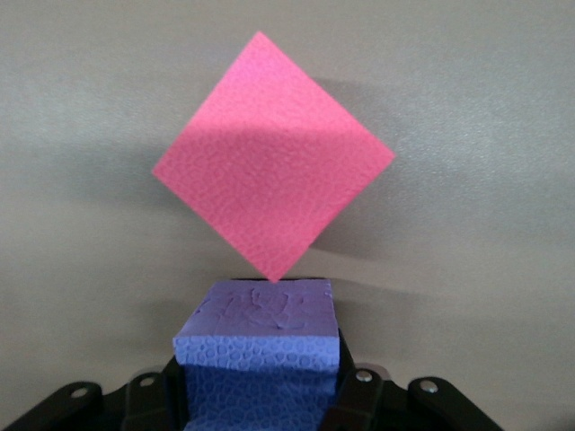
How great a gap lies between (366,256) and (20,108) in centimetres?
20.1

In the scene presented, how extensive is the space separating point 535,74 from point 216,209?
15.0 cm

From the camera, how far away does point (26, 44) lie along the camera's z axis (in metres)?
0.180

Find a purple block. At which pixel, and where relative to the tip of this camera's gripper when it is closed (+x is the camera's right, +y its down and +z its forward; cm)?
(259, 354), offset (0.1, -1.4, -4.8)

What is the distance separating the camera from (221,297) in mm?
150

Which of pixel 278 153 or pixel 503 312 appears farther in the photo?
pixel 503 312

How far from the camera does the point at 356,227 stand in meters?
0.173

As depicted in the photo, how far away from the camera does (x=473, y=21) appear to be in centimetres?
15.2

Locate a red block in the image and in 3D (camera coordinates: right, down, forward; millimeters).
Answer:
[271, 199], at (-6, -6, 116)

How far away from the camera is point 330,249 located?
176mm

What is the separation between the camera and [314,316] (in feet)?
0.424

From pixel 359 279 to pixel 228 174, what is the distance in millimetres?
94

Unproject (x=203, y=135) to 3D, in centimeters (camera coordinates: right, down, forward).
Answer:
(-2.9, -2.7, 11.6)

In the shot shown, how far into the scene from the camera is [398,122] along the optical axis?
0.163 m

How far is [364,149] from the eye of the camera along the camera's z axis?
0.358ft

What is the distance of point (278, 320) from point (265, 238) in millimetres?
32

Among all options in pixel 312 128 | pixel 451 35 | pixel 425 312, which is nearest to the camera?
pixel 312 128

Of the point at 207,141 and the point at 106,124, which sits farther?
the point at 106,124

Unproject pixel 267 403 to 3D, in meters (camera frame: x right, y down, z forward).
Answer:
(-0.008, 0.064, 0.119)
